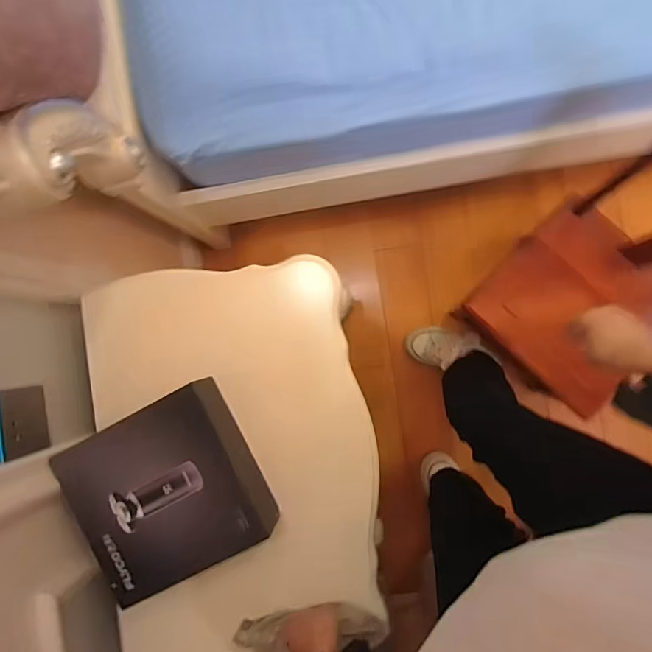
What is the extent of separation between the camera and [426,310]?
1.340m

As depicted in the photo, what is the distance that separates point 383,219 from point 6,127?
961 mm

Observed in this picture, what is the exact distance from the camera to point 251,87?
0.799 meters

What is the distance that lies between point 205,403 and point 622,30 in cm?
127.1

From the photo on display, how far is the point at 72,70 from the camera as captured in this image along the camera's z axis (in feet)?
1.836

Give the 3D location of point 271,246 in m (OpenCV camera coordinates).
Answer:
(-0.155, -0.227, 1.360)

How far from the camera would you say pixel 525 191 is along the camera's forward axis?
125.0 cm

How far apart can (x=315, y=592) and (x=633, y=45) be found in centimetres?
135.6

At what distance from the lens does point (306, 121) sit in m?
0.811

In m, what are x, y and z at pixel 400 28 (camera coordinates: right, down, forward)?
(0.117, -0.469, 0.749)

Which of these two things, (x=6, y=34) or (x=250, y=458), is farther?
(x=250, y=458)

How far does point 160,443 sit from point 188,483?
0.062 metres

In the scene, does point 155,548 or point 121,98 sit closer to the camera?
point 155,548

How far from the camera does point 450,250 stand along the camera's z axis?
4.285 ft

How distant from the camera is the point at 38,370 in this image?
85.1 cm

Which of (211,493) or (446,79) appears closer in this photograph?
(211,493)

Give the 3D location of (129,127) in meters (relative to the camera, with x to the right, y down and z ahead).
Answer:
(-0.316, -0.319, 0.765)

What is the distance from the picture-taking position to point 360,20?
2.479 ft

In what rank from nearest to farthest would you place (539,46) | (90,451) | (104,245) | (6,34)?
1. (6,34)
2. (90,451)
3. (539,46)
4. (104,245)

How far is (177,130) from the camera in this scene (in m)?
0.814

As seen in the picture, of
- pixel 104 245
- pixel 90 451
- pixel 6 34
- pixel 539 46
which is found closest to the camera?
pixel 6 34

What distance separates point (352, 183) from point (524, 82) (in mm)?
584

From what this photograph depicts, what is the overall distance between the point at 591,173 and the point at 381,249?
21.93 inches
